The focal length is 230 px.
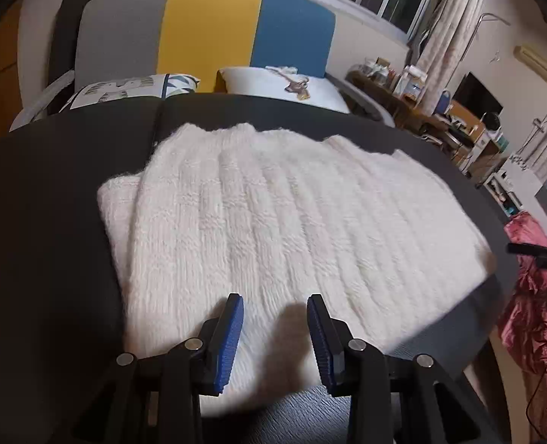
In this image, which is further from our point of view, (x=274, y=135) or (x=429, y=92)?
(x=429, y=92)

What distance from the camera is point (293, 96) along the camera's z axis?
74.6 centimetres

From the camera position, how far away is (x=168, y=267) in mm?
125

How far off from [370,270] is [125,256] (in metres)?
0.166

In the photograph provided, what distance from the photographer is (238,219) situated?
157 mm

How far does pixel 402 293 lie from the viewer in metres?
0.151

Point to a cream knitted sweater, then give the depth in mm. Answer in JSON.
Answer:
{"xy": [280, 223], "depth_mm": 160}

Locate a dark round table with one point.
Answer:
[52,201]

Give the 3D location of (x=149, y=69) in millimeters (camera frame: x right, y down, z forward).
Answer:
(-474, -597, 660)

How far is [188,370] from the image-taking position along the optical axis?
59 millimetres

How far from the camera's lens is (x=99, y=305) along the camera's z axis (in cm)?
11.8

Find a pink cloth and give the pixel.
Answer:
(533,307)

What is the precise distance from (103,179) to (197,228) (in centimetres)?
14.6

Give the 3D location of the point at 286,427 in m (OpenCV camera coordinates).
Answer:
(0.007, 0.111, 0.090)

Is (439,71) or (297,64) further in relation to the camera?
(439,71)

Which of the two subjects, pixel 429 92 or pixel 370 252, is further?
pixel 429 92

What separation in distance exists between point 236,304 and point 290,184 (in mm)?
113

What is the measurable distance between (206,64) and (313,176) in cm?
84.4

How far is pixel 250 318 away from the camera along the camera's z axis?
120 millimetres

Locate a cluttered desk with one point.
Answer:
(450,114)

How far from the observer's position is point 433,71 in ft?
3.579
